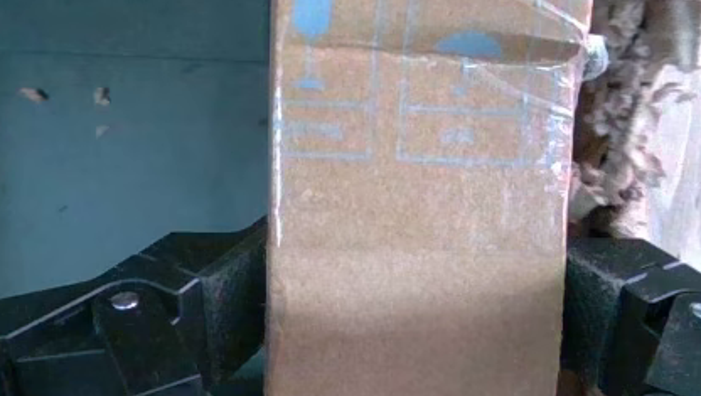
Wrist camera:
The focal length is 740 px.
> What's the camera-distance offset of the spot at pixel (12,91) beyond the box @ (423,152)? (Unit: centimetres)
About 26.3cm
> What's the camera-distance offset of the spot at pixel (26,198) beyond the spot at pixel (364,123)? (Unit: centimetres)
About 27.3cm
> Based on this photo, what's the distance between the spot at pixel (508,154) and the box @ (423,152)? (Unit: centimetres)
About 1.4cm
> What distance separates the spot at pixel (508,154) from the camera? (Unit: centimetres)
About 12.4cm
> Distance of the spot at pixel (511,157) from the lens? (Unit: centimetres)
About 12.4cm
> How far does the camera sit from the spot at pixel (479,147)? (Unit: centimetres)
About 12.3cm
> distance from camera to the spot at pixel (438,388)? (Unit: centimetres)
About 13.0cm
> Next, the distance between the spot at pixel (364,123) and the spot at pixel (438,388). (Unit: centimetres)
About 4.8cm
